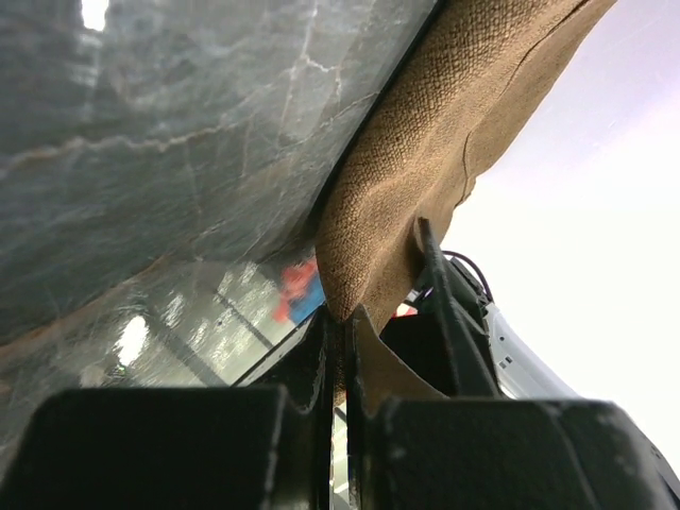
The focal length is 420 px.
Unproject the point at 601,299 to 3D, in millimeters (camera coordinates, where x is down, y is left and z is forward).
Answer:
(80, -482, 777)

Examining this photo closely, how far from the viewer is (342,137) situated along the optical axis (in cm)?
9.3

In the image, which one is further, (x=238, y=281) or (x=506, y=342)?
(x=506, y=342)

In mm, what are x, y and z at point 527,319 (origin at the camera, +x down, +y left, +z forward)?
(131, -380, 867)

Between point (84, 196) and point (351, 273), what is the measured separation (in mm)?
84

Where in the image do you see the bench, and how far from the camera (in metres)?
[159, 138], 0.045 metres

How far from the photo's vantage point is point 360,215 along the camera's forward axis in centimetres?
11.2

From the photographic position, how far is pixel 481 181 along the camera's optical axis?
0.799 metres

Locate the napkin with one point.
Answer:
(446,138)

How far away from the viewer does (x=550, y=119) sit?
27.74 inches

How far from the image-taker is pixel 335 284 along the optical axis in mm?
121

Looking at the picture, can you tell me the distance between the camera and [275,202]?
3.48 inches

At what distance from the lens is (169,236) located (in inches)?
2.46

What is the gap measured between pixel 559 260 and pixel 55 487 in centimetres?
87.4

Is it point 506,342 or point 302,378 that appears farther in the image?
point 506,342

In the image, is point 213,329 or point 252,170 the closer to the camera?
point 252,170

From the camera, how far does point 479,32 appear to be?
3.49 inches

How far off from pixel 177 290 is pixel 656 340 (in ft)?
2.995

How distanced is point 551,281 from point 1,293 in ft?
2.909
